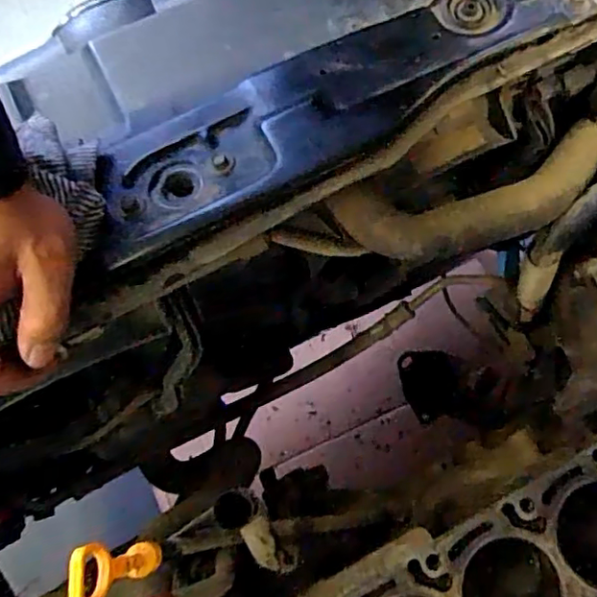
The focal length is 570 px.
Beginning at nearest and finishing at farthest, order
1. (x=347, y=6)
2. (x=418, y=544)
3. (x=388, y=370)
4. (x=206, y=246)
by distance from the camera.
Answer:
(x=206, y=246)
(x=347, y=6)
(x=418, y=544)
(x=388, y=370)

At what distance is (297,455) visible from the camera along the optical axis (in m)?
1.13

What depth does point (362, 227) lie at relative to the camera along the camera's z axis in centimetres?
40.7

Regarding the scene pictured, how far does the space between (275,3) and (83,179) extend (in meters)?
0.20

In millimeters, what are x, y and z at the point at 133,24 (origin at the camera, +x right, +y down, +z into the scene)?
(-125, -221, 483)

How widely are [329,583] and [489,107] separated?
43.1 cm

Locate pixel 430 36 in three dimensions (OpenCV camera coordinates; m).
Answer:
(0.099, -0.193, 0.400)

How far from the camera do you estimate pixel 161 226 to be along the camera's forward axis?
0.39 m

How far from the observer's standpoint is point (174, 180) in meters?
0.40

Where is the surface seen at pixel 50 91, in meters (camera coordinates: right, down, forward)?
(-0.183, -0.161, 0.478)

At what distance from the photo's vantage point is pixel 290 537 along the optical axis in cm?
51.2

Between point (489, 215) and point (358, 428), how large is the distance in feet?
2.56

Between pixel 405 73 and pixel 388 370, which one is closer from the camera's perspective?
pixel 405 73

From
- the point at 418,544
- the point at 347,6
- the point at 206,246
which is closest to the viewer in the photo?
the point at 206,246

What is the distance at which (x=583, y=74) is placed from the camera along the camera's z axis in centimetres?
44.1

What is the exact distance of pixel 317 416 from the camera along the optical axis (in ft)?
3.75

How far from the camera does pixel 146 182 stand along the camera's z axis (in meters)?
0.41

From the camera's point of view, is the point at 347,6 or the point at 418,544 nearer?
the point at 347,6

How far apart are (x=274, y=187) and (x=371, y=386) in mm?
826

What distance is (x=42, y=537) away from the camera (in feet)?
3.40

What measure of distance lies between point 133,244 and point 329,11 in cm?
23.1

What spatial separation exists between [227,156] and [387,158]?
0.353 ft

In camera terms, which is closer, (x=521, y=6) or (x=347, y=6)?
(x=521, y=6)
